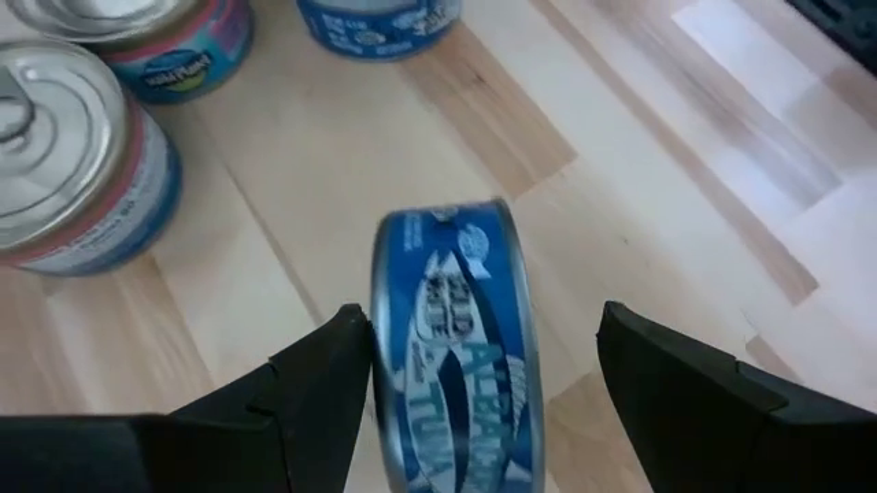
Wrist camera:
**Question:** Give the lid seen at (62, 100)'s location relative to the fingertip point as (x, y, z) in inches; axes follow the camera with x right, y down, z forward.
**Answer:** (-5.9, -2.9, 2.0)

